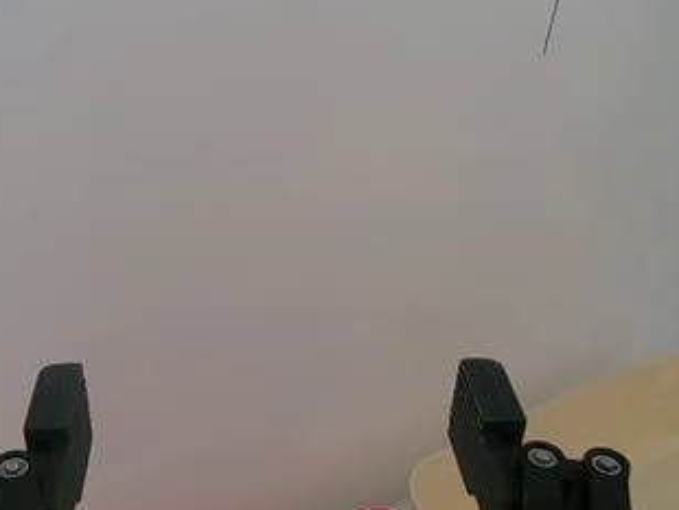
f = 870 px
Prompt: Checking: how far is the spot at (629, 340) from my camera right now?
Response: about 78.5 centimeters

